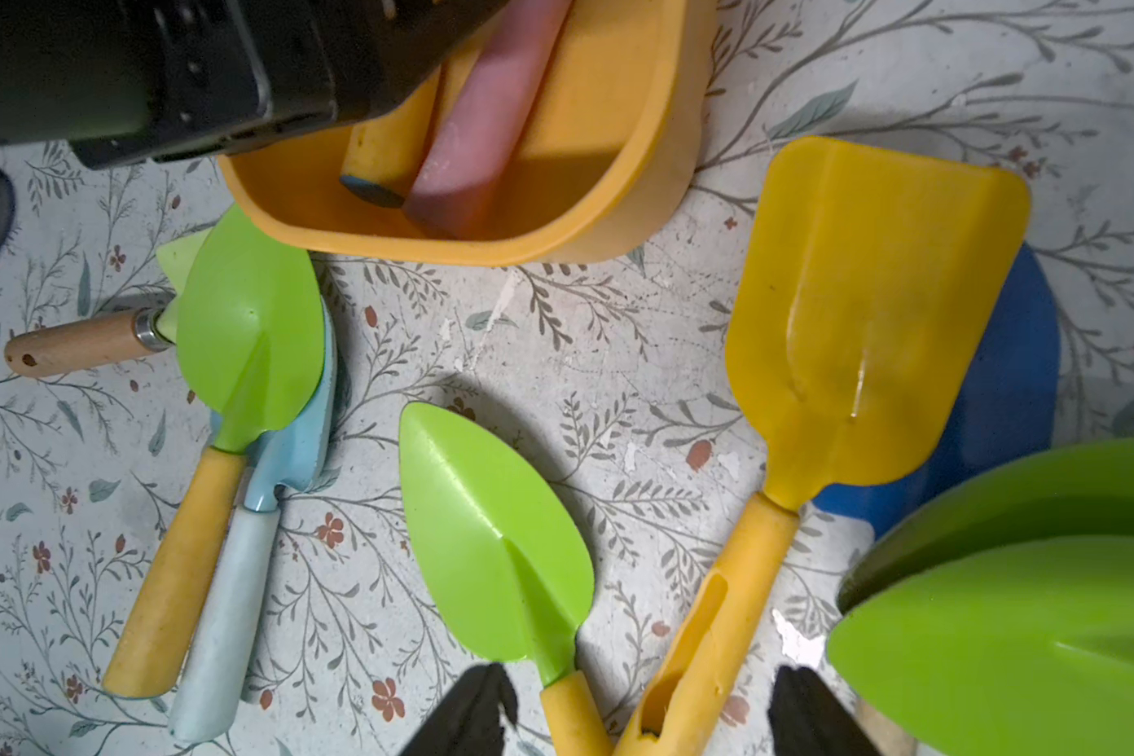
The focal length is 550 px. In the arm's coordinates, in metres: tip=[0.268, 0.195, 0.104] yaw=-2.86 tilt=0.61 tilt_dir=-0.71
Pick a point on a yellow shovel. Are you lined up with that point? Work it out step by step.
Yellow shovel: at (888, 235)
Where the gripper would land, going straight down: (740, 566)
Offset right in the image ≈ 0.043 m
Offset up in the image ≈ 0.092 m
Image right, in the arm's axes = (cos(yaw), sin(yaw)) = (cos(-2.86), sin(-2.86)) = (-0.961, -0.278)
Image up, in the arm's axes = (-sin(yaw), cos(yaw)) = (0.278, -0.961)
Move = offset right × image right + offset up × image up = 0.043 × (-0.961, -0.278) + 0.092 × (0.278, -0.961) = (-0.016, -0.100) m
New position = tip + move = (0.268, 0.195) + (-0.016, -0.100) = (0.252, 0.095) m
Distance to move = √((-0.016)² + (-0.100)²) = 0.101 m
Lined up (within 0.02 m)? 0.101 ≥ 0.02, so no
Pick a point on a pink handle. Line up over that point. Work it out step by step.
Pink handle: at (475, 142)
Where the gripper would land, going straight down: (740, 566)
Offset right in the image ≈ -0.088 m
Offset up in the image ≈ 0.132 m
Image right, in the arm's axes = (cos(yaw), sin(yaw)) = (cos(-2.86), sin(-2.86)) = (-0.961, -0.278)
Image up, in the arm's axes = (-sin(yaw), cos(yaw)) = (0.278, -0.961)
Move = offset right × image right + offset up × image up = -0.088 × (-0.961, -0.278) + 0.132 × (0.278, -0.961) = (0.121, -0.102) m
New position = tip + move = (0.268, 0.195) + (0.121, -0.102) = (0.389, 0.093) m
Distance to move = √(0.121² + (-0.102)²) = 0.158 m
Lined up before the move (within 0.02 m)? 0.158 ≥ 0.02, so no
